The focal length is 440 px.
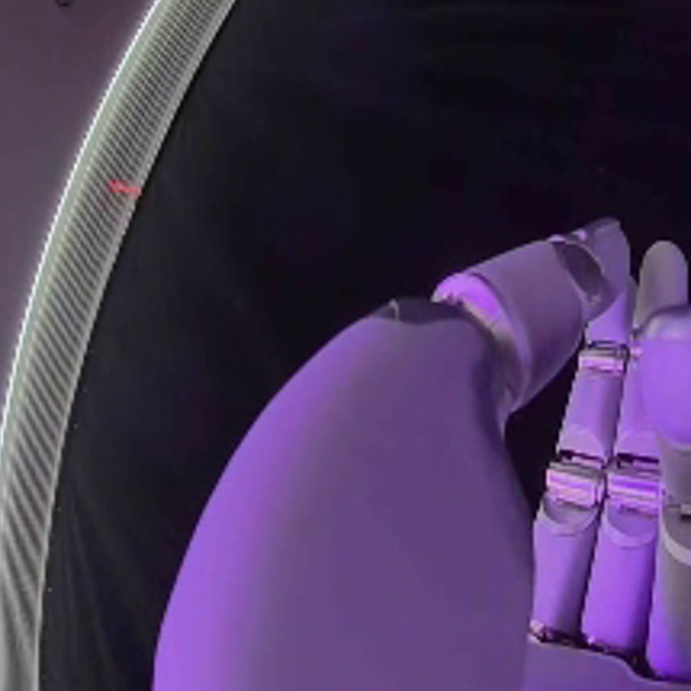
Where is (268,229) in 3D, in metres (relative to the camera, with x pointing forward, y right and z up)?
(1.000, -0.180, 0.207)

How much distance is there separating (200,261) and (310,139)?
0.385 m

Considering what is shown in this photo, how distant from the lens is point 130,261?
148.0 centimetres

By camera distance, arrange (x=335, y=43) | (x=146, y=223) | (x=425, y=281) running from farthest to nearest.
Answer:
(x=146, y=223) → (x=335, y=43) → (x=425, y=281)

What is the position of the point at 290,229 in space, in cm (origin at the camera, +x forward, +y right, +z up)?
(95.0, -12.2, 19.7)

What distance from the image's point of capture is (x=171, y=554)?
95.3cm

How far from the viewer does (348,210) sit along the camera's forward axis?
85.3 cm

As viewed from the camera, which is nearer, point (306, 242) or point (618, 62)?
point (618, 62)

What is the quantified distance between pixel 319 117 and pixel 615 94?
66.4 centimetres

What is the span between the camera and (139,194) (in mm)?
1627

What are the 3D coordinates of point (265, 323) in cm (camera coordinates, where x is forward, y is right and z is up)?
(92.2, -16.8, 3.8)

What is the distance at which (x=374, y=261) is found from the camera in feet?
2.550

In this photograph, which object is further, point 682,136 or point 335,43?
point 335,43

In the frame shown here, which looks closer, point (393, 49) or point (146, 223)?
point (393, 49)

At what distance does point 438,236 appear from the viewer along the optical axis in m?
0.704

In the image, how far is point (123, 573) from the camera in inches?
42.05

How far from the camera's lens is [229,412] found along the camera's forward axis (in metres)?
0.927

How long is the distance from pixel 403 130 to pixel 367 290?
0.905ft

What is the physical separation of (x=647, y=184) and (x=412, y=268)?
0.387m

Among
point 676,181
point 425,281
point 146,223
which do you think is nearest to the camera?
point 676,181

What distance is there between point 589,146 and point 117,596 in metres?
1.359

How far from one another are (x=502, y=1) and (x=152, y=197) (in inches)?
49.11

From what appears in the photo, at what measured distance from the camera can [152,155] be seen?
164.9 cm
